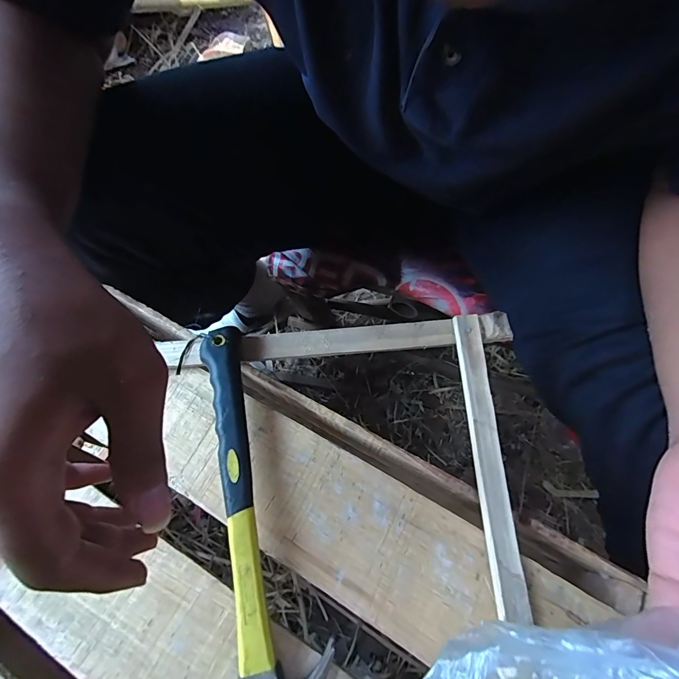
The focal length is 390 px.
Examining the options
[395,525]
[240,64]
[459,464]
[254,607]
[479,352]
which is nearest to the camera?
[254,607]

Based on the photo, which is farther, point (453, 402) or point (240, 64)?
point (453, 402)

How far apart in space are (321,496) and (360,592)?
6.8 cm

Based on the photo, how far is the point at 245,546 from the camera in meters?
0.26

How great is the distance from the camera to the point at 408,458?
1.014ft

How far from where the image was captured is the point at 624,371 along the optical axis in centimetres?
31.6

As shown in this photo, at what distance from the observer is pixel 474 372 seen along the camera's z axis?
0.31m

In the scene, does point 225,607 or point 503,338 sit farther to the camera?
point 503,338

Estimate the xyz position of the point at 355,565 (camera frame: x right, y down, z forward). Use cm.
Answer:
(1.1, 16.3, 27.9)

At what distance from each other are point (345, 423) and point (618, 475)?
0.25 meters

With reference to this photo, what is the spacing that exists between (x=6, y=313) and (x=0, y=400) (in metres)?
0.03

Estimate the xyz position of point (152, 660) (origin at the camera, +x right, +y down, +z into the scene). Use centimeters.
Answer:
(-12.4, 21.4, 25.8)

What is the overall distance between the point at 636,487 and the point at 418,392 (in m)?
0.38

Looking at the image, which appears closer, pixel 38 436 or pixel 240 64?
pixel 38 436

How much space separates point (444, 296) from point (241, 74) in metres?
0.33

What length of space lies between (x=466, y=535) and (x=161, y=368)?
23.8 cm

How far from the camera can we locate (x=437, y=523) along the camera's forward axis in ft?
0.93

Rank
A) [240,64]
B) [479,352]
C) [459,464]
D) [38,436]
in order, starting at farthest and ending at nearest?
[459,464] → [240,64] → [479,352] → [38,436]

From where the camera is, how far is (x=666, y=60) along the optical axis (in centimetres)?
18.8

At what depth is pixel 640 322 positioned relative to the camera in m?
0.30

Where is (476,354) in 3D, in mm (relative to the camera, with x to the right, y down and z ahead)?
(111, 12, 316)

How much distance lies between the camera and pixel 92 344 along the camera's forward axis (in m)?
0.15

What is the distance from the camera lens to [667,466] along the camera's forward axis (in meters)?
0.20
